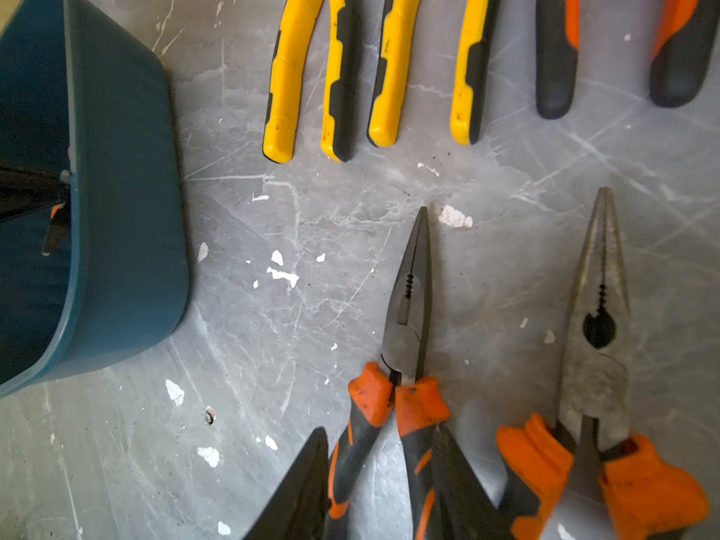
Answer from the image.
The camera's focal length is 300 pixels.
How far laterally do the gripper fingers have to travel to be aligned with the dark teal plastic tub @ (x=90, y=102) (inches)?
left 6.0
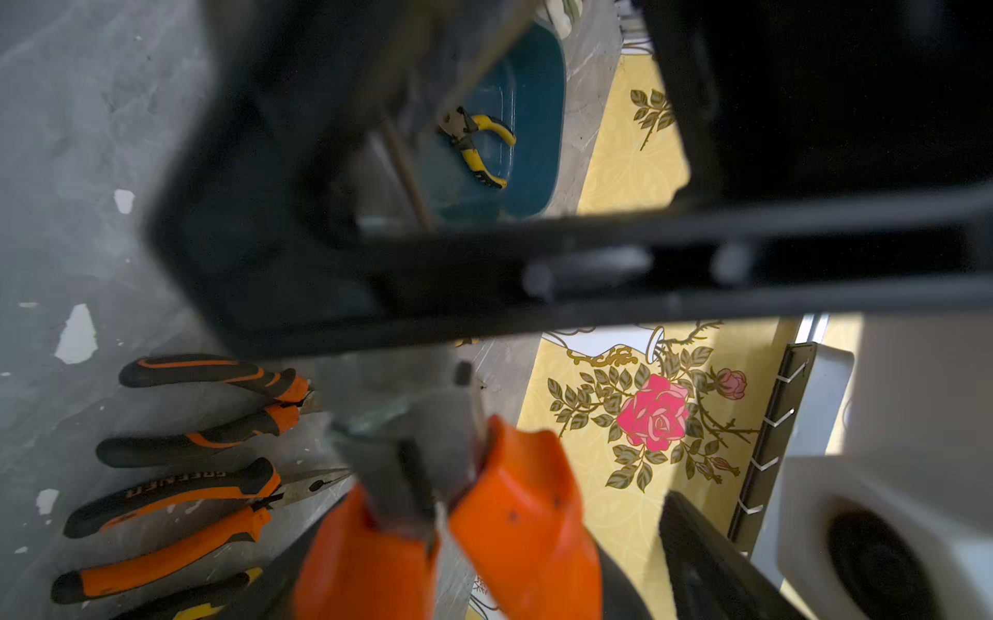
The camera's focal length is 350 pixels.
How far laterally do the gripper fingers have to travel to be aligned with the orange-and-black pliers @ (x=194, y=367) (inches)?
left 7.2
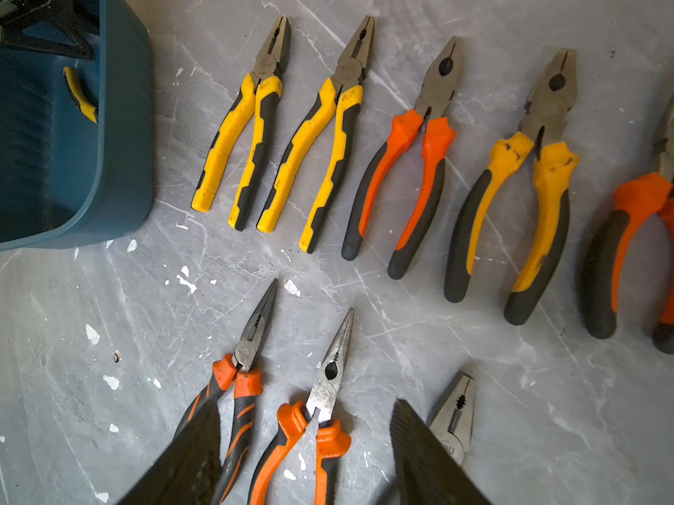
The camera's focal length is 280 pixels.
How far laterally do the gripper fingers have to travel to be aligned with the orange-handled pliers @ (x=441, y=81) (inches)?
right 3.8
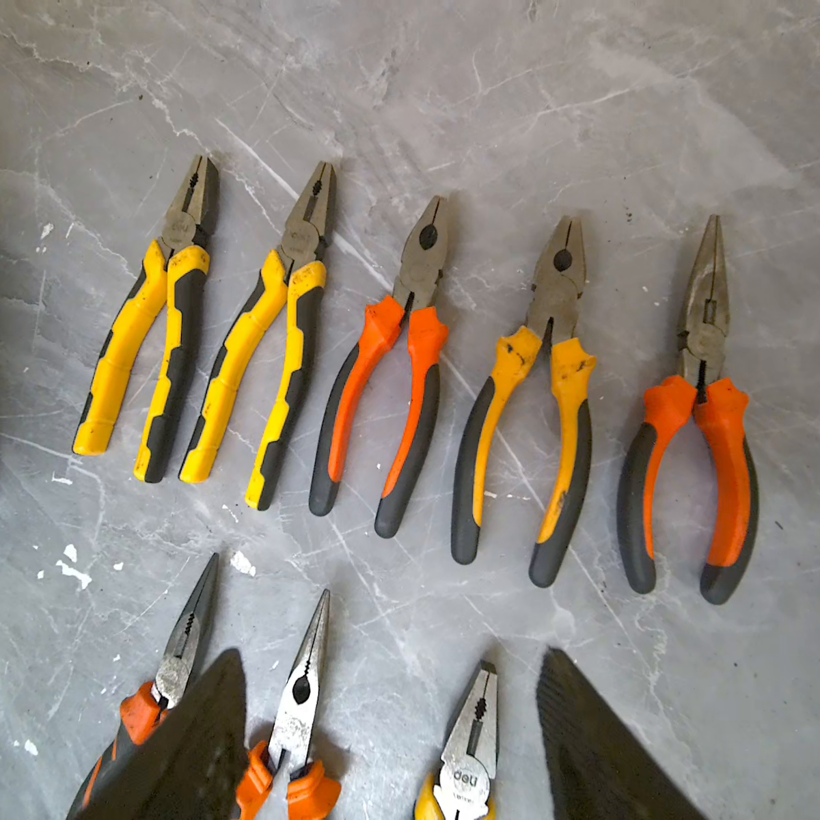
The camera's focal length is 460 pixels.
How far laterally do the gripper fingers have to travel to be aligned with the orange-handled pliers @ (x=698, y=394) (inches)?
right 5.6
